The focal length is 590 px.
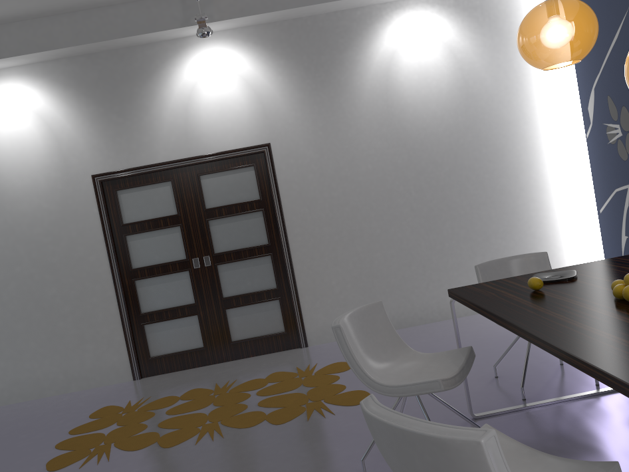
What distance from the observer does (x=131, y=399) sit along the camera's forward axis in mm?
5196

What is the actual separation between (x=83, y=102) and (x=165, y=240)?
154 cm

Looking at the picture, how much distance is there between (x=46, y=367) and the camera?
5779mm

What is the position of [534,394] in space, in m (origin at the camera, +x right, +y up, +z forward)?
(1.37, -0.99, 3.69)

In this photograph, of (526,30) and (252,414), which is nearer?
(526,30)

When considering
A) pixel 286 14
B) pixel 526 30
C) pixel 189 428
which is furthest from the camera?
pixel 286 14

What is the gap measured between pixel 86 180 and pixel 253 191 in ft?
5.32

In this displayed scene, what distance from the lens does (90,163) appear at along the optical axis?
569 centimetres

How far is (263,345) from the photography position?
5901mm

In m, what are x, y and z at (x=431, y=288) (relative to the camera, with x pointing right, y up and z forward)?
(1.18, -0.52, 5.94)

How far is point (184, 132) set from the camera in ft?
18.8

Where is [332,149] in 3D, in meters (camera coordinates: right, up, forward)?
(0.18, 0.85, 5.81)

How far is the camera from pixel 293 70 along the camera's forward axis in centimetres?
575

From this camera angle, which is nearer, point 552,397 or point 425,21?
point 552,397

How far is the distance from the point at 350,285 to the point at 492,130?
2.09m

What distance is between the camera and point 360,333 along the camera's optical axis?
10.5 feet

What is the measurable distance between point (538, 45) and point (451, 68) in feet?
10.6

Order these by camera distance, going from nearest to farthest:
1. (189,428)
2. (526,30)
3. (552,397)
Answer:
(526,30)
(552,397)
(189,428)

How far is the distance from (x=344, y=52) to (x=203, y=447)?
385cm

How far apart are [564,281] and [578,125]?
340 centimetres

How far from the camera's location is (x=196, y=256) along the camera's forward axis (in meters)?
5.82

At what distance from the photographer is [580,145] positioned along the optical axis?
5.94 meters

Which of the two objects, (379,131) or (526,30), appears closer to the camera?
(526,30)
